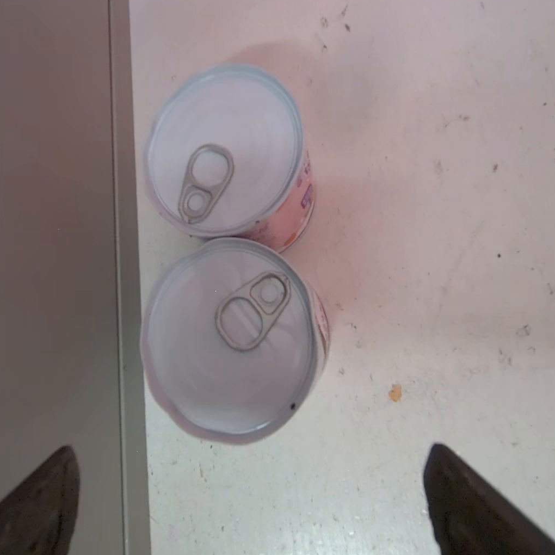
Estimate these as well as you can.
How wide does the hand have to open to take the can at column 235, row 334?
Looks like 7.4 cm.
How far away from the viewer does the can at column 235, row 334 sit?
Maybe 14.5 cm.
